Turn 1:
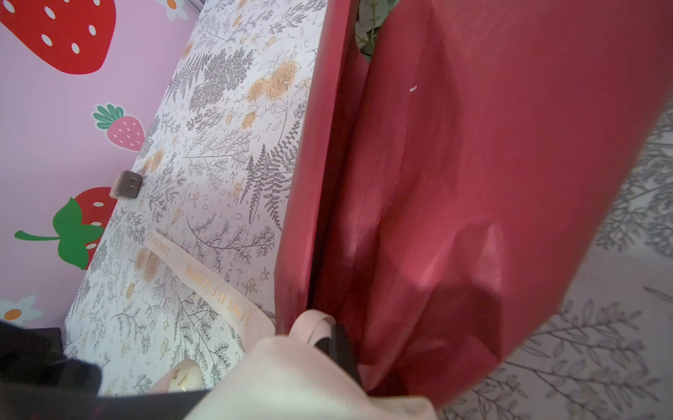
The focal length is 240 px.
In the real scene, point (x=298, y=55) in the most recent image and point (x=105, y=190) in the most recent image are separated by 51 centimetres, point to point.
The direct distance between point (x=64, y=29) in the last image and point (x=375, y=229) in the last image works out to 65 centimetres.
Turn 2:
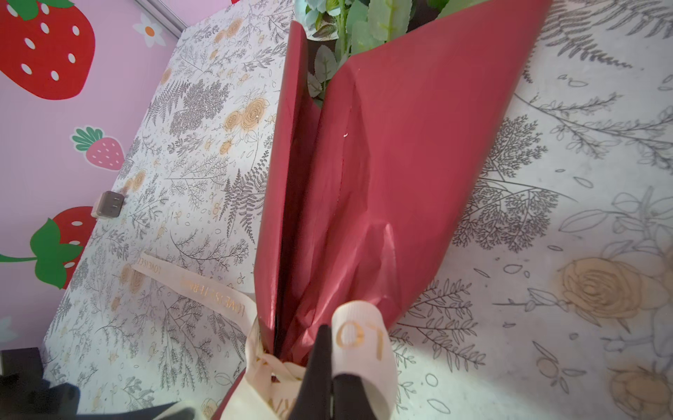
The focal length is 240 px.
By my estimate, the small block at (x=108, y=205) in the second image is 41 centimetres from the camera.
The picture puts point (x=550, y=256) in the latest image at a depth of 13 centimetres.
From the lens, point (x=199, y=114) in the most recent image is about 38 centimetres away.
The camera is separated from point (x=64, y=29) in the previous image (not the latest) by 41 centimetres.
